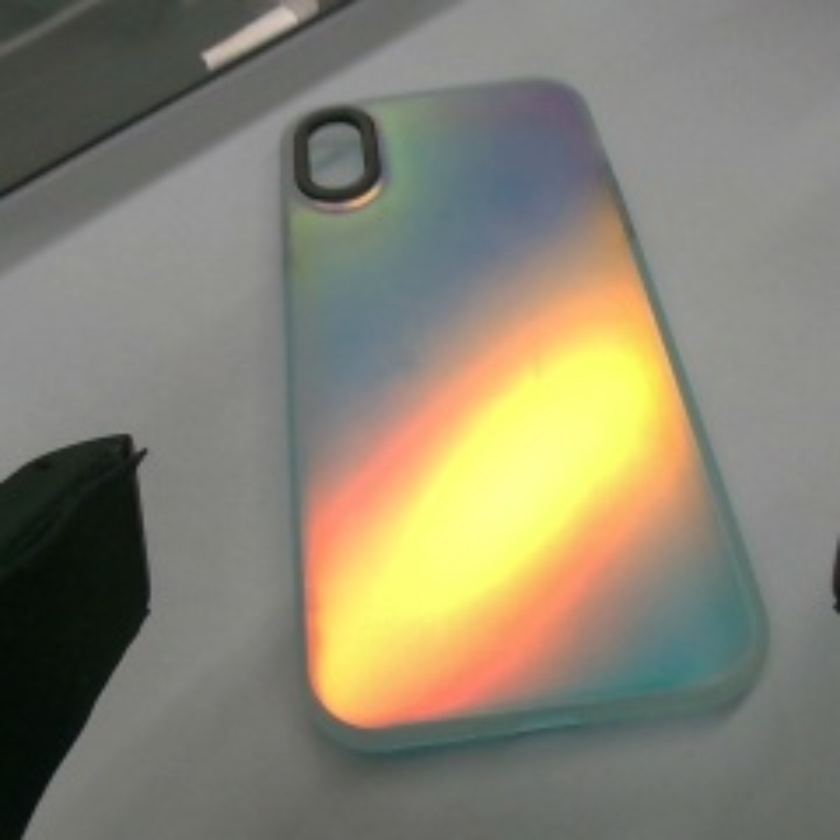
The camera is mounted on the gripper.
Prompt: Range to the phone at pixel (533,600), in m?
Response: 0.132

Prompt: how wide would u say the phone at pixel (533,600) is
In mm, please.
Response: 79

